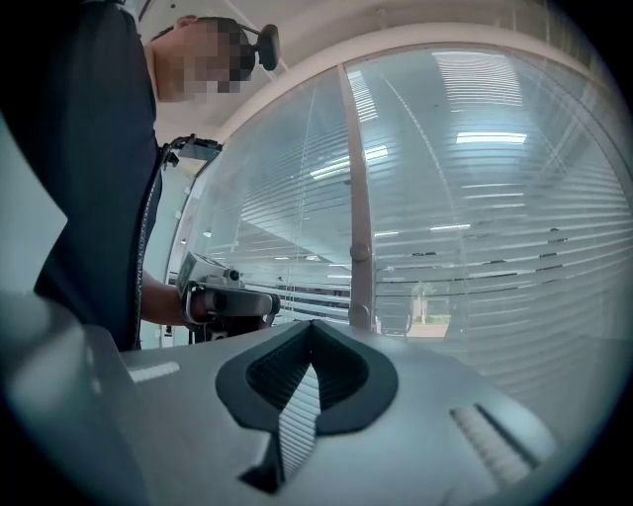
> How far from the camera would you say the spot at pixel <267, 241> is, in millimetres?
about 491 mm
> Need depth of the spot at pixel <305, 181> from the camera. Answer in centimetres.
about 47.2 cm
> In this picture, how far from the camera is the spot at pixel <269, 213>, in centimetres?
about 52.2 cm
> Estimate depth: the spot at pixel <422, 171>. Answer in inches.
about 10.8 in
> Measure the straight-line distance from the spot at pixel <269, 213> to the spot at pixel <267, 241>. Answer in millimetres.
about 108 mm
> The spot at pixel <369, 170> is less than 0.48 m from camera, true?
yes
